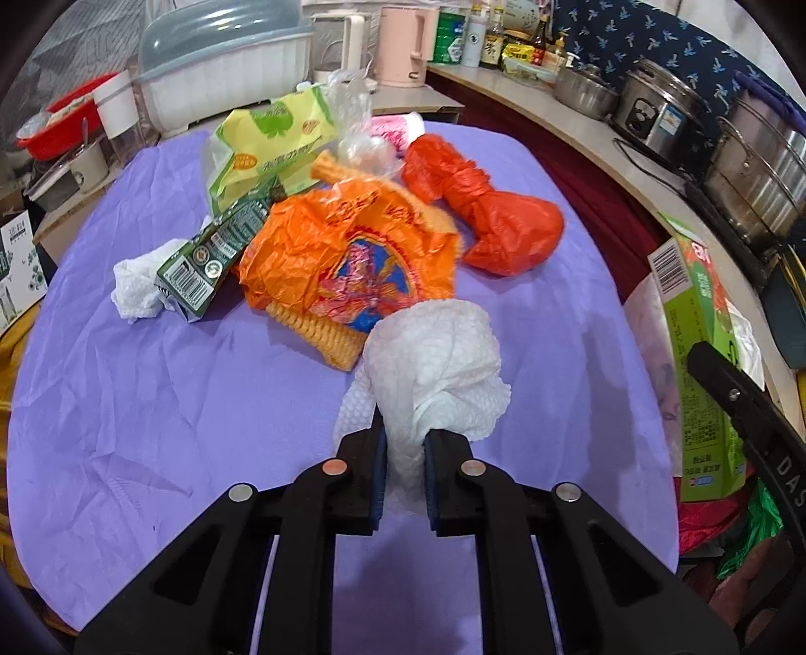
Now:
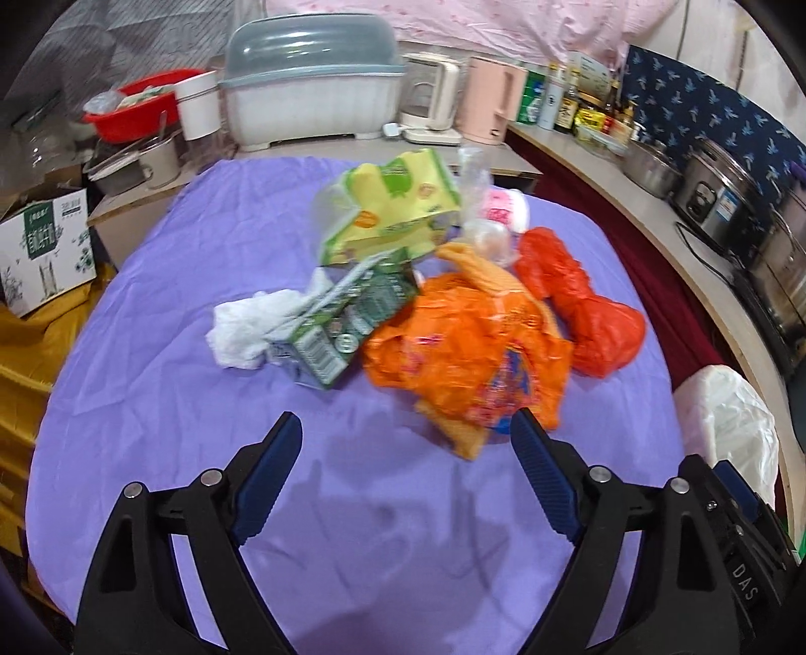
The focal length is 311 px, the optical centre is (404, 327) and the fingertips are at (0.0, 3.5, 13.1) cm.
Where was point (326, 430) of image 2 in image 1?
[207, 360]
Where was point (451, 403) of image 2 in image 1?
[292, 296]
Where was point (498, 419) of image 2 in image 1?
[357, 315]
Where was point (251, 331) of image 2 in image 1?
[145, 281]
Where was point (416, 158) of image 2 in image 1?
[298, 99]
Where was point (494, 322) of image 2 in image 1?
[329, 206]
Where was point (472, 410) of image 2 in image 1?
[319, 303]
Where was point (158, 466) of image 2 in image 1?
[86, 426]
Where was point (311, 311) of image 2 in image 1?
[182, 246]
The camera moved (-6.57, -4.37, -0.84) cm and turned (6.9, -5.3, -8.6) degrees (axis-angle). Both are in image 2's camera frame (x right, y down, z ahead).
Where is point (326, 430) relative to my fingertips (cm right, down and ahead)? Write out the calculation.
In image 1: (207, 360)
Lens distortion: too large to triangulate
Depth by eye ~ 19.6 cm
Right of the camera ~ -5.2 cm
Down from the camera ~ 6.9 cm
From the fingertips = (right, down, depth) - fingertips = (-5.2, 6.9, 19.6) - (0.0, 3.5, 13.1) = (-5.2, 3.4, 6.5) cm
Is that point where the fingertips would close? no
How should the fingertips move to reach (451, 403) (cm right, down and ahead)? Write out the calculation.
In image 1: (292, 296)
Lens distortion: small
Corrected for the turn = (292, 296) rotated by (-6.9, 5.3, 8.6) degrees = (327, 320)
Parallax in x = 327 - 451 = -124 px
Pixels from centre = 327 - 404 = -77 px
Depth = (focal length * move right - pixels from centre * move ahead) / parallax = (311 * (-6.57) - (-77) * (-0.84)) / (-124) = (-2043.27 - 64.68) / (-124) = -2107.95 / (-124) = 17.0 cm
Right of the camera ~ 2.6 cm
Down from the camera ~ 4.3 cm
From the fingertips = (right, down, depth) - fingertips = (2.6, 4.3, 17.0) - (0.0, 3.5, 13.1) = (2.6, 0.8, 3.9) cm
Is that point where the fingertips would close? no
